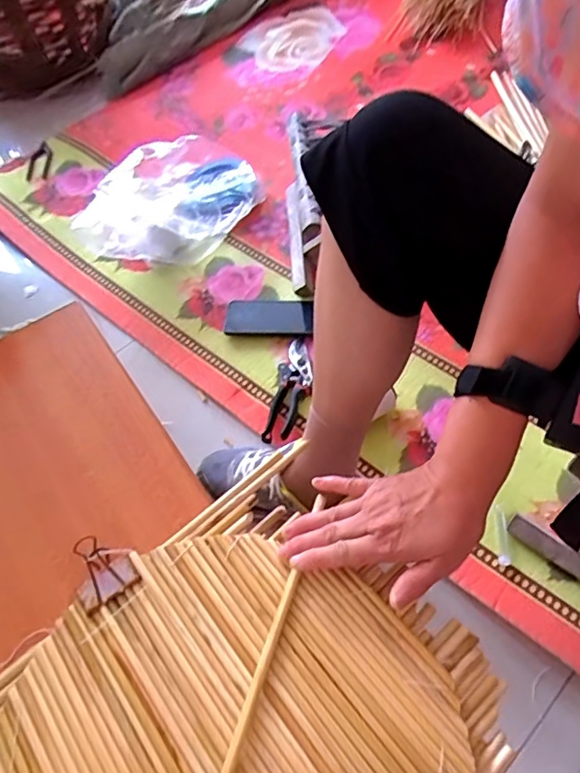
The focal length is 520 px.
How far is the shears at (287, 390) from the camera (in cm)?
81.4
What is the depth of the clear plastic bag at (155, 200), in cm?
97.0
